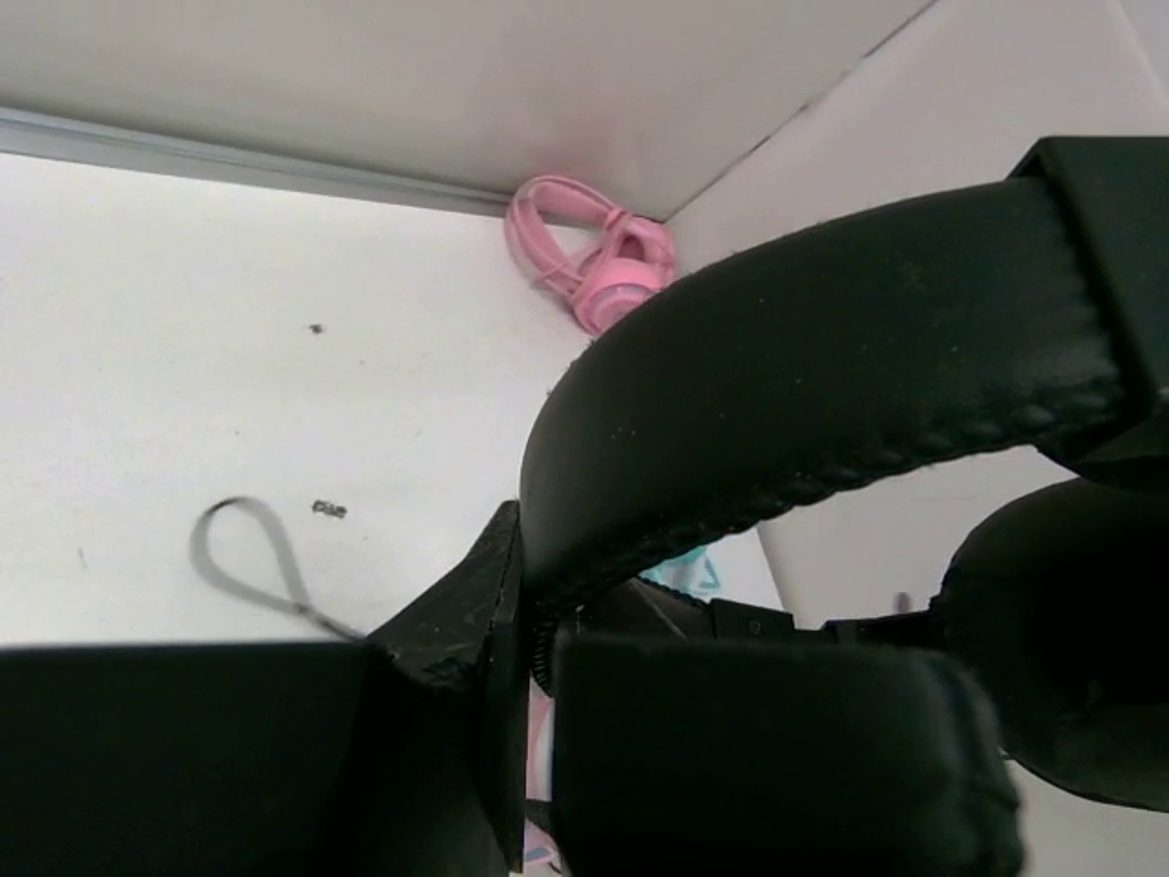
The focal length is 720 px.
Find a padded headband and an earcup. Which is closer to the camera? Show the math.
Padded headband: at (863, 348), depth ≈ 6.5 cm
Earcup: at (1053, 602), depth ≈ 15.9 cm
Comparison: 6.5 < 15.9
Answer: padded headband
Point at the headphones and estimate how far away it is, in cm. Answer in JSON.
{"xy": [603, 282], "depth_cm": 80.0}
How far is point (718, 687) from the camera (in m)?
0.033
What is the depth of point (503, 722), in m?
0.078
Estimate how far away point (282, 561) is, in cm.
55.9
